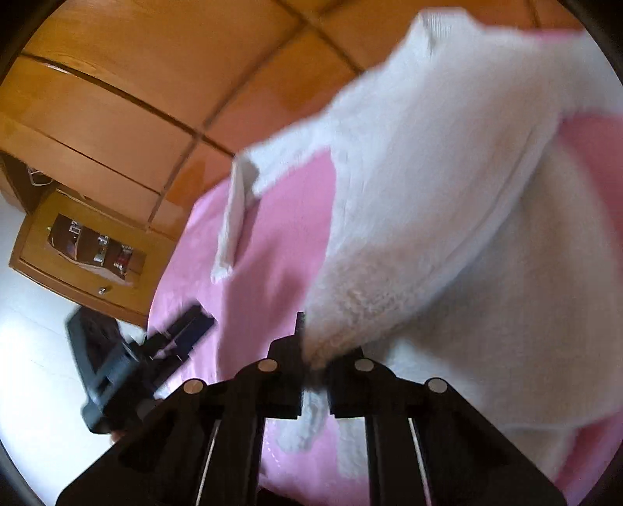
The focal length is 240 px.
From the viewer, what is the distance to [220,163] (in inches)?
23.56

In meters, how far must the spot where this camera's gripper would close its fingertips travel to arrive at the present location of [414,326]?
0.083

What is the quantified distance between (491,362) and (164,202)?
93.4 cm

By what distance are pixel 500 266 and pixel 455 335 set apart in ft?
0.191

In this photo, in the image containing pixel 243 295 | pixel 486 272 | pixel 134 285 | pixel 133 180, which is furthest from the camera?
pixel 134 285

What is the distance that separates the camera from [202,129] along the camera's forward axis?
0.481 meters

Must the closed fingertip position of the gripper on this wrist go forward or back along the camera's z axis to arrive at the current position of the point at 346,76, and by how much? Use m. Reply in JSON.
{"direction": "forward", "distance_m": 0.229}

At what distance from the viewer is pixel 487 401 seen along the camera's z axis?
10.4 centimetres

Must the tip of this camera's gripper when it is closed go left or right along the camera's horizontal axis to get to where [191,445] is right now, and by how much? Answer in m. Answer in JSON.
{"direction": "left", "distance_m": 0.035}

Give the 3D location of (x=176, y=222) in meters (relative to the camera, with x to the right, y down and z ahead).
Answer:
(-0.541, -0.152, 0.871)

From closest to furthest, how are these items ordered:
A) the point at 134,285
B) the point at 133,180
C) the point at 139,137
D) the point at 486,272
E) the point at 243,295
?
1. the point at 486,272
2. the point at 243,295
3. the point at 139,137
4. the point at 133,180
5. the point at 134,285

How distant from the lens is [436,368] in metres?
0.138

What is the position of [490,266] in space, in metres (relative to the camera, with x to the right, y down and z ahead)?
(0.127, 0.004, 0.135)

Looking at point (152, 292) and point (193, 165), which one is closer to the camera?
point (193, 165)

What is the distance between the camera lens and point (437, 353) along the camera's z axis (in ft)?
0.465

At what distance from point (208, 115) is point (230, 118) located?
54 mm

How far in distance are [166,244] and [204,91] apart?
0.836 metres

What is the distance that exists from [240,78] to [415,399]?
535 mm

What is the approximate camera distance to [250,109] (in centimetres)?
44.5

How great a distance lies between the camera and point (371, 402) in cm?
6.6

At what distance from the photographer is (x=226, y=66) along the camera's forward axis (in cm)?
33.4

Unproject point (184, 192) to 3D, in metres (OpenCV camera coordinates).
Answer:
(-0.413, -0.223, 0.703)

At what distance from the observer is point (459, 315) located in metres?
0.141

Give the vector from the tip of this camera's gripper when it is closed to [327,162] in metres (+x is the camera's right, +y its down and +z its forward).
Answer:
(0.024, -0.171, 0.185)

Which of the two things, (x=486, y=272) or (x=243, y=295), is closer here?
(x=486, y=272)

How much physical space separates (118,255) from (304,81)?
249.3cm
